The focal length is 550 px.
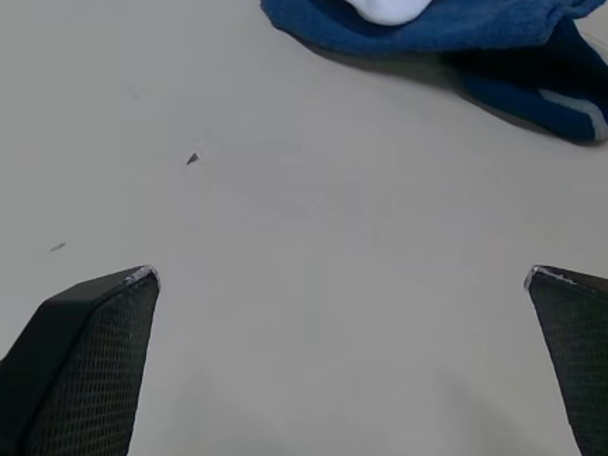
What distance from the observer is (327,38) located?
266 millimetres

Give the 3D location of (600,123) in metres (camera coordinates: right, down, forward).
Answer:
(0.133, -0.047, 0.246)

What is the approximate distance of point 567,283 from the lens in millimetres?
90

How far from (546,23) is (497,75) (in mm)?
33

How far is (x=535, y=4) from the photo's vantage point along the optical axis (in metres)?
0.235

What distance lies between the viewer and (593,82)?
9.90 inches

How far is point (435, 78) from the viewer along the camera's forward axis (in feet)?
0.874

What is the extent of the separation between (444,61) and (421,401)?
0.188 meters

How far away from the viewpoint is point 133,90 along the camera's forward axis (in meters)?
0.235

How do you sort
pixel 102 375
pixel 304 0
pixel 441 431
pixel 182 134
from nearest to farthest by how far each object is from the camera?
pixel 102 375 < pixel 441 431 < pixel 182 134 < pixel 304 0

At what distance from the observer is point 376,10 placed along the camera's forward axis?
264 mm

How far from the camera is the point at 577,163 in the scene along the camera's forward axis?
0.241 meters

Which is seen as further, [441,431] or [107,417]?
[441,431]

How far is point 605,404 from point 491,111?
0.658 feet

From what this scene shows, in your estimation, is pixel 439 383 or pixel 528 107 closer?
pixel 439 383

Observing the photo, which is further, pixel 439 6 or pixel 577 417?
pixel 439 6

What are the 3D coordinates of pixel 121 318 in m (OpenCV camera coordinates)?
(-0.028, 0.014, 0.083)

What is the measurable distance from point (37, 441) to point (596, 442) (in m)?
0.075

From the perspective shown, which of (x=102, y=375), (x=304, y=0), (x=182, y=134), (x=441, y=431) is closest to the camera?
(x=102, y=375)

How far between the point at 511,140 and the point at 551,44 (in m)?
0.044

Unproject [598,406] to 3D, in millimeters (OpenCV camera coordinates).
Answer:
(43, 26, 79)

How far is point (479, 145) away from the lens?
24.1cm
